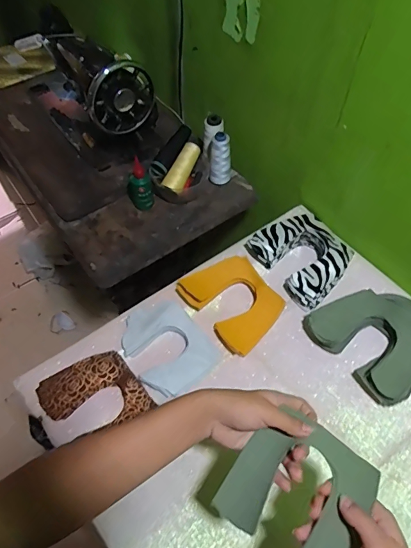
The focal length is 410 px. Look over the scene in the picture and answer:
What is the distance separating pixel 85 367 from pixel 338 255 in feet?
1.502

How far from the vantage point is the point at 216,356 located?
2.152 ft

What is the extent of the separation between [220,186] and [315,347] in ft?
1.300

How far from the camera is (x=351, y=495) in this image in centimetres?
39.5

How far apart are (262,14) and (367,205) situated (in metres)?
0.373

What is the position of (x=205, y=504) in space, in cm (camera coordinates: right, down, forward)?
(0.0, 30.8, 54.3)

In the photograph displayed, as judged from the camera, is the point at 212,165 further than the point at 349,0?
Yes

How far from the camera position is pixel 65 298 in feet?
5.541

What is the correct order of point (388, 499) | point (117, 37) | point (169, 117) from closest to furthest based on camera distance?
1. point (388, 499)
2. point (169, 117)
3. point (117, 37)

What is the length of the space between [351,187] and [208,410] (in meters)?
0.479

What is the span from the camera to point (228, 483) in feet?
1.385

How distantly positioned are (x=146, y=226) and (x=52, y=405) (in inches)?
15.29

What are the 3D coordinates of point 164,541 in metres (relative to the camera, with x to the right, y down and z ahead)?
(-0.052, 0.343, 0.522)

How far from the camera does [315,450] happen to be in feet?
1.342

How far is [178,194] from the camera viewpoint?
0.827 metres

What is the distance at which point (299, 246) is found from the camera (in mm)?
767

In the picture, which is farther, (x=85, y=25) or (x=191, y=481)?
(x=85, y=25)

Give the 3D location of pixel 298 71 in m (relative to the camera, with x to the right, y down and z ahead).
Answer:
(0.157, -0.344, 0.691)

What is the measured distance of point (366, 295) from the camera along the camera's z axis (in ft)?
2.234

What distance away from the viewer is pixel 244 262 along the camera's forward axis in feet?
2.333

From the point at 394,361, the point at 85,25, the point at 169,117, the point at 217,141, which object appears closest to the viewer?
the point at 394,361

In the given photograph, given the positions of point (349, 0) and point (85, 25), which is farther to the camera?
point (85, 25)

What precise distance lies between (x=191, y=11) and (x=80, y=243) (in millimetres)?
522
